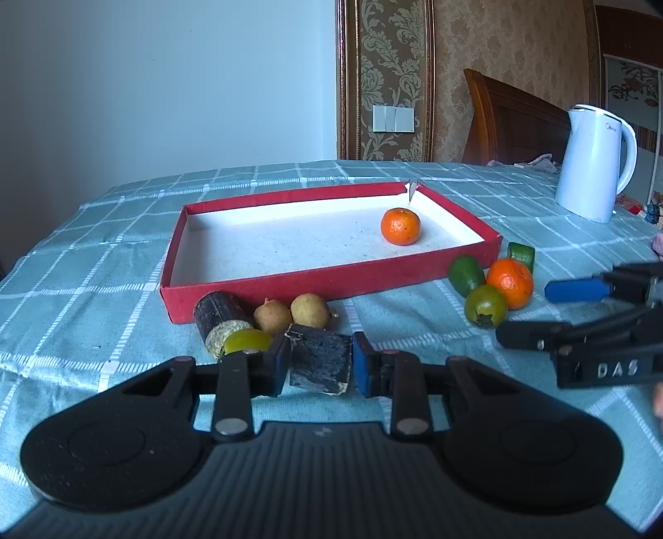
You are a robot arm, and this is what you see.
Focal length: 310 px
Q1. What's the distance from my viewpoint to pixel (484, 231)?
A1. 29.7 cm.

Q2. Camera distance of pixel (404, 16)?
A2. 76.4 cm.

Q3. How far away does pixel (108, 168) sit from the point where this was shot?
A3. 69.7 cm.

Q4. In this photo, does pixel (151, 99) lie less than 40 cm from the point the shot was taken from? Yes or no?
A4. No.

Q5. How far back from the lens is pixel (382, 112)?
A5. 89.1 cm.

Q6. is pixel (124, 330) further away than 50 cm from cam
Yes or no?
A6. No.

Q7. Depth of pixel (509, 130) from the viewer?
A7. 110.6 cm.

